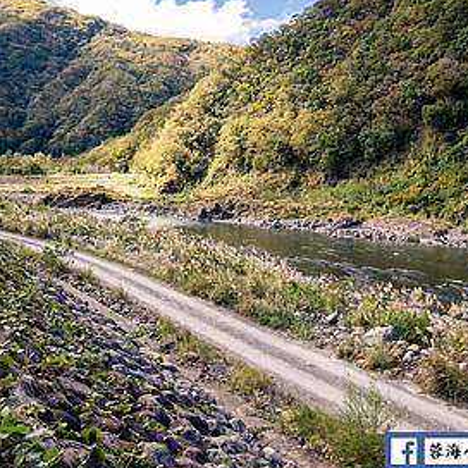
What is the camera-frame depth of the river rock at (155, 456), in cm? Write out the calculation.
Edge pixels: (141, 450), (173, 457)
True size across the view ~ 32.4 cm
Apparent size = sqrt((173 - 141)**2 + (457 - 450)**2) = 33 px
Focal length ~ 490 px
Distance = focal length * true size / apparent size = 490 * 32.4 / 33 = 481.1 cm
